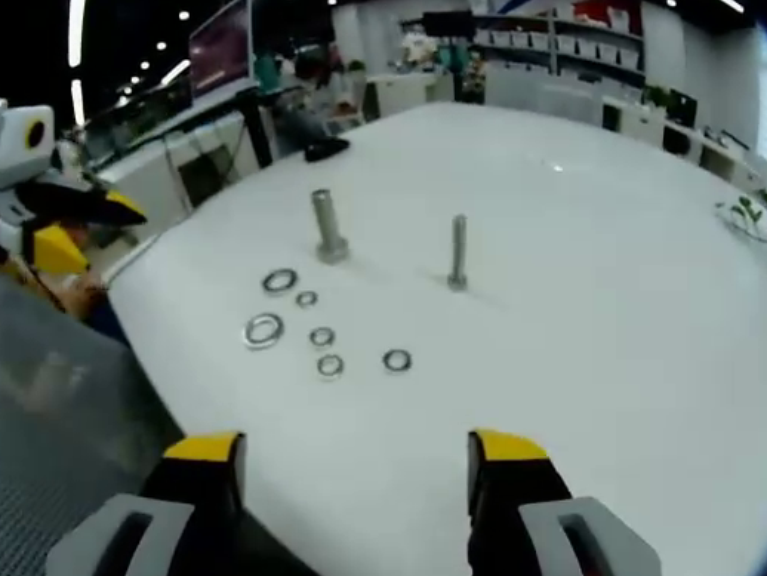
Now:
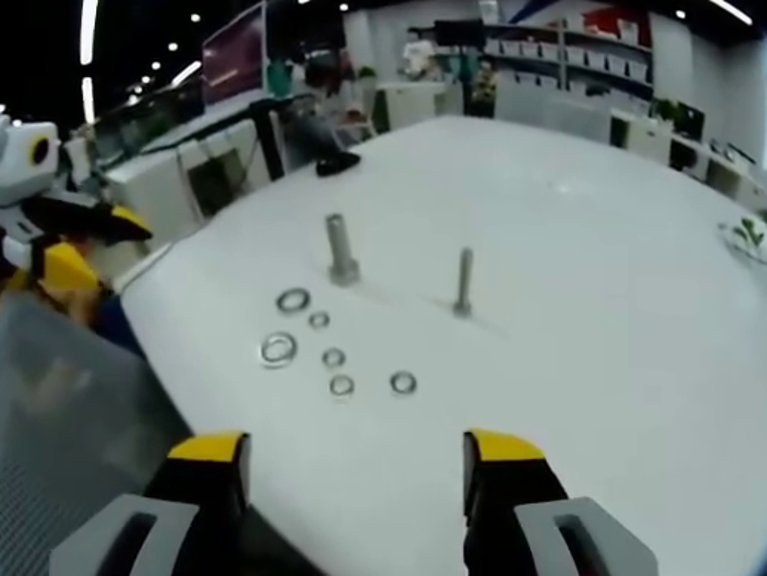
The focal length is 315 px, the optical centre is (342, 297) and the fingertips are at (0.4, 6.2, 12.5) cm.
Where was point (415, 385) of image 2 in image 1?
[409, 362]
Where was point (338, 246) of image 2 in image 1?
[325, 223]
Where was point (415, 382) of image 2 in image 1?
[409, 359]
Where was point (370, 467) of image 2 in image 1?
[363, 451]
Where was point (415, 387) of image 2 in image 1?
[409, 364]
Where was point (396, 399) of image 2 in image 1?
[390, 377]
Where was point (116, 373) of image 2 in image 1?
[99, 361]
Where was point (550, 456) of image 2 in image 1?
[551, 454]
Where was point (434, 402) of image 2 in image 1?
[430, 380]
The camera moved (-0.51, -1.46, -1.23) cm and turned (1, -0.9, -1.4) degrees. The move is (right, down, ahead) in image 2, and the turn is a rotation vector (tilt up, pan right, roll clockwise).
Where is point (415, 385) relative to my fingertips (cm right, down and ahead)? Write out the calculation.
In image 1: (409, 362)
Lens distortion: too large to triangulate
Depth by eye ≈ 21.0 cm
Right of the camera ≈ 5.1 cm
Down from the camera ≈ 6.2 cm
Offset = (right, down, depth) − fingertips = (5.1, 6.2, 21.0) − (0.4, 6.2, 12.5) = (4.7, 0.0, 8.5) cm
If I closed now, would that point be between the fingertips? no
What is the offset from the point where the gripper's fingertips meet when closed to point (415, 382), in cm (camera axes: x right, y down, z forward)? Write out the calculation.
In image 1: (409, 359)
Lens distortion: too large to triangulate
Depth by eye ≈ 21.1 cm
Right of the camera ≈ 5.1 cm
Down from the camera ≈ 6.0 cm
Offset = (right, down, depth) − fingertips = (5.1, 6.0, 21.1) − (0.4, 6.2, 12.5) = (4.7, -0.2, 8.6) cm
If I closed now, would that point be between the fingertips? no
